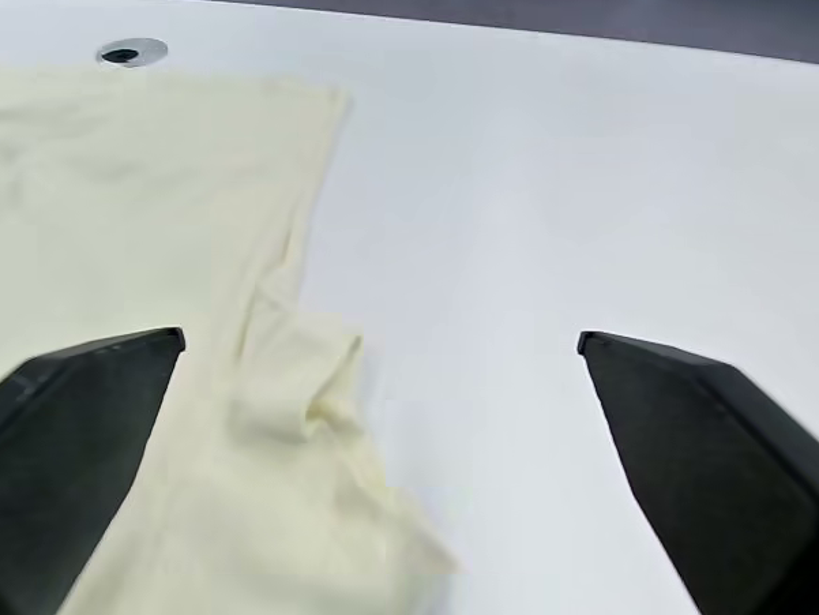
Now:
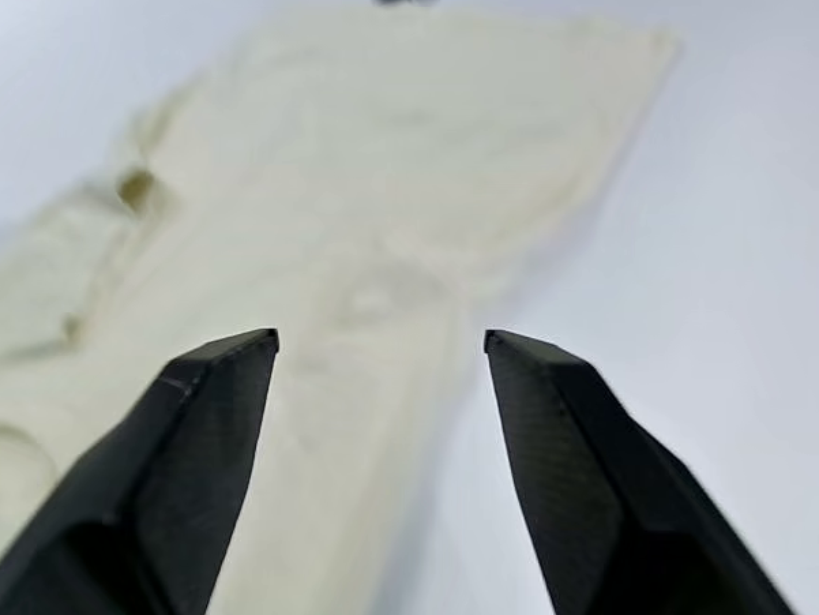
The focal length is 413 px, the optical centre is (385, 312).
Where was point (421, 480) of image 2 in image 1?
[112, 539]
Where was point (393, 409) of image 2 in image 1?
hidden
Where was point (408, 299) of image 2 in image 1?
hidden
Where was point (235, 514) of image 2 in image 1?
on the gripper
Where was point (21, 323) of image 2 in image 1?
out of view
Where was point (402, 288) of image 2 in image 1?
hidden
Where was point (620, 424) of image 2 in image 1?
on the gripper
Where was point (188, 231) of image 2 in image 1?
out of view
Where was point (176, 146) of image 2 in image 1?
out of view
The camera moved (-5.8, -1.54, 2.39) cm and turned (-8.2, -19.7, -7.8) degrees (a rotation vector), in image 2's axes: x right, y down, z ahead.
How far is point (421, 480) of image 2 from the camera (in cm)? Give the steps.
Same point in image 1: (112, 539)
Lens distortion: small
Without the rotation = (112, 539) rotated by (8.2, 19.7, 7.8) degrees = (274, 419)
Disparity in x = 274 - 421 = -147 px
Pixels from centre = 274 - 385 = -111 px
Depth = (focal length * move right - pixels from centre * move ahead) / disparity = (413 * (-5.8) - (-111) * 2.39) / (-147) = (-2395.4 - (-265.29)) / (-147) = -2130.11 / (-147) = 14.5 cm
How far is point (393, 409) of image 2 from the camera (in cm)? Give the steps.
Same point in image 1: hidden, so can't triangulate
Depth by eye ~ 15.9 cm
